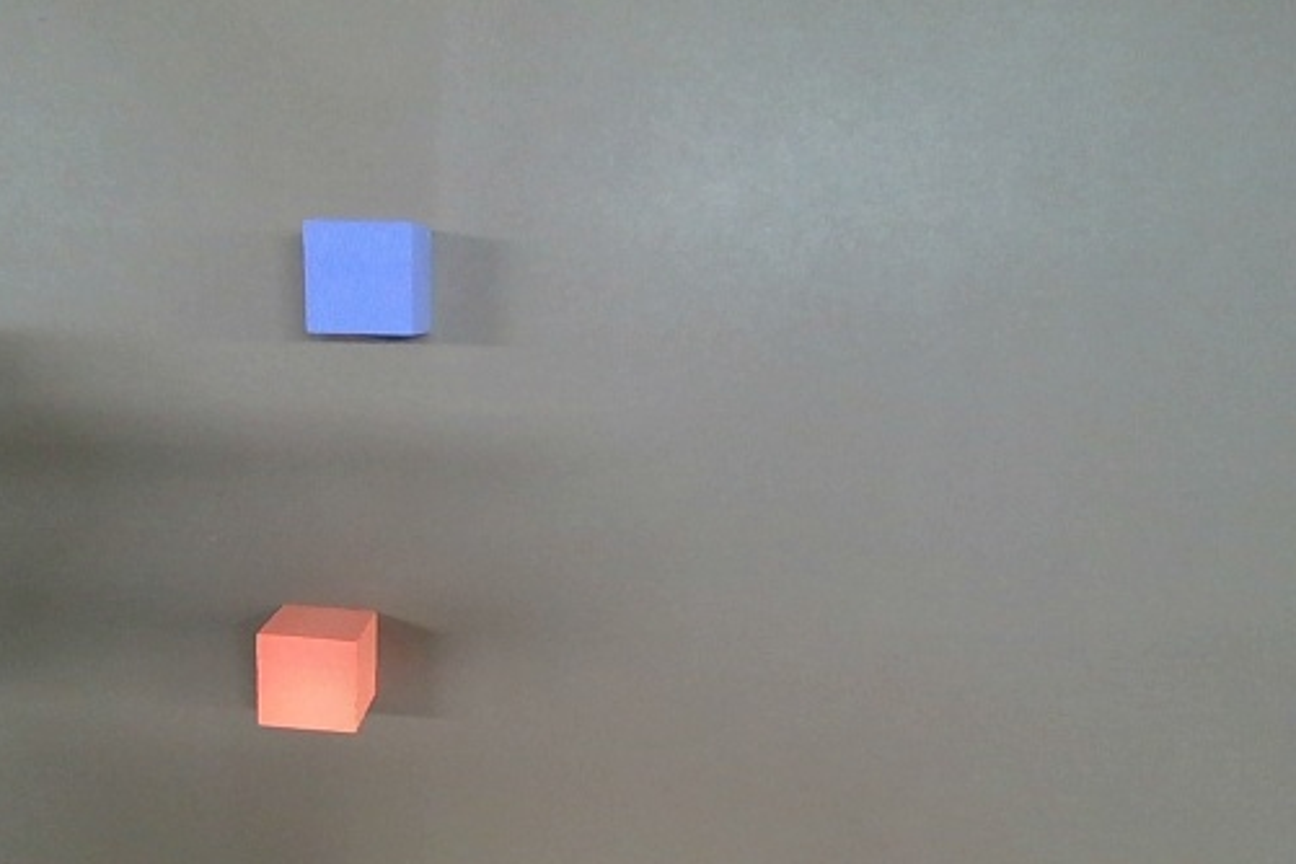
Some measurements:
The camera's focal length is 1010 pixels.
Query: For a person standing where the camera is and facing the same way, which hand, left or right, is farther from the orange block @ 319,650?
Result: right
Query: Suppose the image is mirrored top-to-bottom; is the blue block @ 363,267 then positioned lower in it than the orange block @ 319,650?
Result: yes
